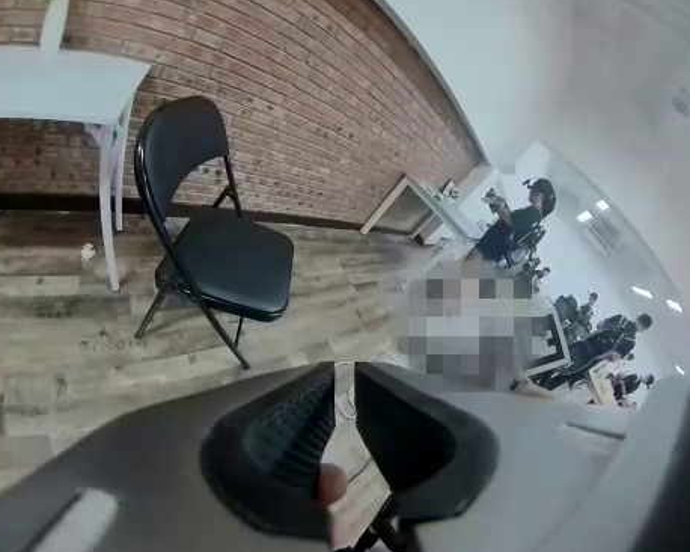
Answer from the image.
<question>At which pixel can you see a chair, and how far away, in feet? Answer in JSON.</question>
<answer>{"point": [228, 257], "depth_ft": 2.2}</answer>
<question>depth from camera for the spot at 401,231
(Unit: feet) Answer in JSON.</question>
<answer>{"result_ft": 9.3}</answer>
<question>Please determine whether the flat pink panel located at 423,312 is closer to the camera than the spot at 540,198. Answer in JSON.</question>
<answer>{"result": null}</answer>
